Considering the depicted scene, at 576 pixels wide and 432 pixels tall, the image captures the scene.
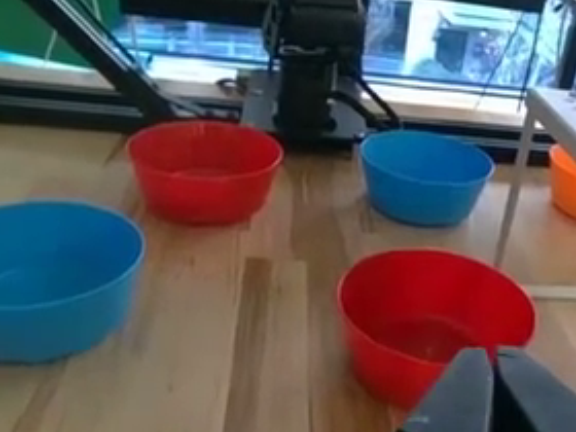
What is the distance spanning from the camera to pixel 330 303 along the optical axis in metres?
0.461

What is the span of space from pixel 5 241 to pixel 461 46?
318.9cm

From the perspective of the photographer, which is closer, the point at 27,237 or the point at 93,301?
the point at 93,301

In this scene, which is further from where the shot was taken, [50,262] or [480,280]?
[50,262]

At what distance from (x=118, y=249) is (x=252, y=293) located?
3.47 inches

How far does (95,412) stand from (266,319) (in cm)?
11.9

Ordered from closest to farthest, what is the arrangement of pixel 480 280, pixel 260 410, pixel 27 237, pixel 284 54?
pixel 260 410
pixel 480 280
pixel 27 237
pixel 284 54

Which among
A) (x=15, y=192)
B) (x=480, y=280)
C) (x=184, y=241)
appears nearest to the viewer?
(x=480, y=280)

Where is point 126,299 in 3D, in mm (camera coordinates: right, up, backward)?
(-91, -50, -416)

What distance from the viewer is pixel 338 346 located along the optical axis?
1.375 ft

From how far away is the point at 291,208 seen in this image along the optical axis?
0.582 meters

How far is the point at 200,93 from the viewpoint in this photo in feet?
2.661

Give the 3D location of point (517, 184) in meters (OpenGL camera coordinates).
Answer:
(0.155, 0.022, -0.437)

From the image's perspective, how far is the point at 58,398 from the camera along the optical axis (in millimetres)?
374

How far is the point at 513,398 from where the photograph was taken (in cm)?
8.0

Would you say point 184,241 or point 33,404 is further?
point 184,241

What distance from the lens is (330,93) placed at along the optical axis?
2.261 ft

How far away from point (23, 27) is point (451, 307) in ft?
10.677

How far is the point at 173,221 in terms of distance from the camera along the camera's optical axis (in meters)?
0.552

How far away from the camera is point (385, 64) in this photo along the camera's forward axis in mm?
3430

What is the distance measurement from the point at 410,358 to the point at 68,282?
236 millimetres

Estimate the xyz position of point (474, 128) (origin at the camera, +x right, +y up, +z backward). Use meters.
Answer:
(0.213, 0.101, -0.747)

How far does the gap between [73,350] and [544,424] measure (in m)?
0.362
